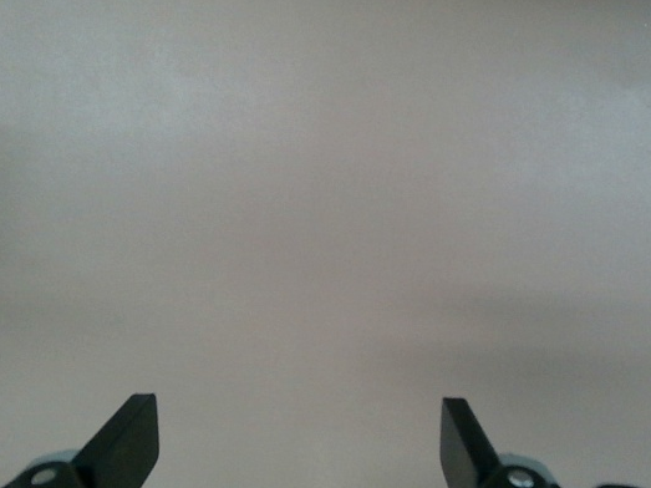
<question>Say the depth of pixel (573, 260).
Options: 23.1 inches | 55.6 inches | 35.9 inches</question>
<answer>23.1 inches</answer>
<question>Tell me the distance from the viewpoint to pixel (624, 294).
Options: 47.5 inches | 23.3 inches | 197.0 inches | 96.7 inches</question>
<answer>23.3 inches</answer>
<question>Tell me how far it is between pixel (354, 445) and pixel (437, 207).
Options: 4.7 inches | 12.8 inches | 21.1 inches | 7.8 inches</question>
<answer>12.8 inches</answer>
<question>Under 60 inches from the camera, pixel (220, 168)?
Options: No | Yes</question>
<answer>Yes</answer>
